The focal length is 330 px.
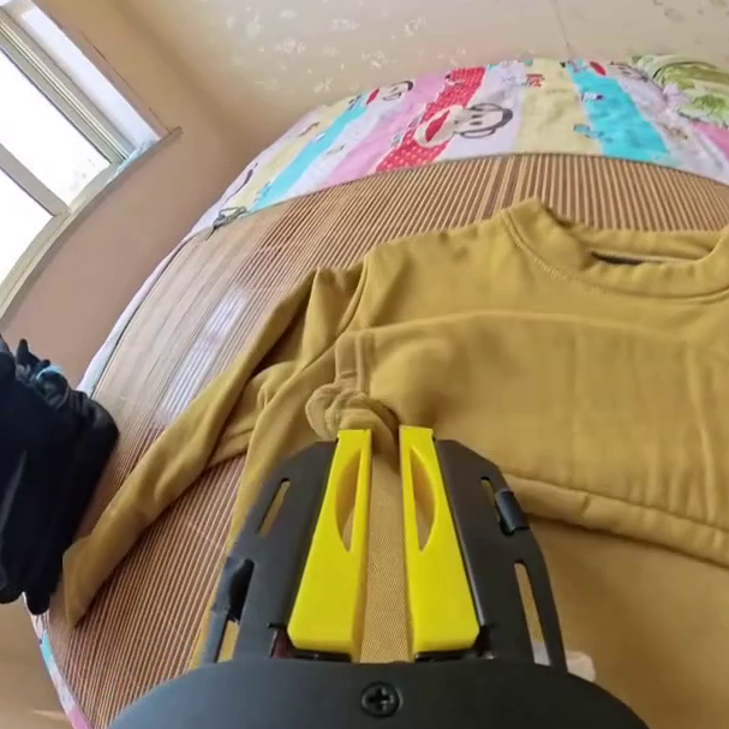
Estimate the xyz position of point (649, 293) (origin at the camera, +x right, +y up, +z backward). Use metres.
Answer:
(0.236, 0.074, -0.223)

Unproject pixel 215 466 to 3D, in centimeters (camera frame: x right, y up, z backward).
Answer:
(-16.5, -10.5, -33.3)

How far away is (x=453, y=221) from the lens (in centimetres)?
40.1

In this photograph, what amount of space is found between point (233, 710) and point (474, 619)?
0.162 feet

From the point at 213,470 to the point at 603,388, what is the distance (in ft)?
1.21

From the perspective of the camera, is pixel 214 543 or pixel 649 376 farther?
pixel 214 543

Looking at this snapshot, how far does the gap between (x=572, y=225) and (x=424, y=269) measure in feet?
0.55

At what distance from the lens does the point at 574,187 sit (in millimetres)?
357

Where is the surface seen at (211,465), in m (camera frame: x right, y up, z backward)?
(-0.168, -0.103, -0.331)

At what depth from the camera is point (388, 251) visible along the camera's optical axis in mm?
373

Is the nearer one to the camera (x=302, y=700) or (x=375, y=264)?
(x=302, y=700)

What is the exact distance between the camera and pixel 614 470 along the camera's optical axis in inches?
6.17

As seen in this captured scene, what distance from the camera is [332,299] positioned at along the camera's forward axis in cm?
37.2

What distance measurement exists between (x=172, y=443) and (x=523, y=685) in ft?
1.37

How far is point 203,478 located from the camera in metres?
0.33

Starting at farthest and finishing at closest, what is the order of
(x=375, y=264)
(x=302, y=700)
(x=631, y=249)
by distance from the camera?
(x=375, y=264) > (x=631, y=249) > (x=302, y=700)

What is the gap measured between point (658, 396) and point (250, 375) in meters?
0.38

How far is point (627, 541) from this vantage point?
142mm

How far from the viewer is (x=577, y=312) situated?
0.787 ft

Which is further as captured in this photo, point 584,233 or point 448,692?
point 584,233

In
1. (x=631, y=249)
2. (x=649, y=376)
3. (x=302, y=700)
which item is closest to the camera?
(x=302, y=700)

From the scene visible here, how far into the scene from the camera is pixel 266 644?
0.156 feet

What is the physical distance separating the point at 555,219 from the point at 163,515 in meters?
0.55
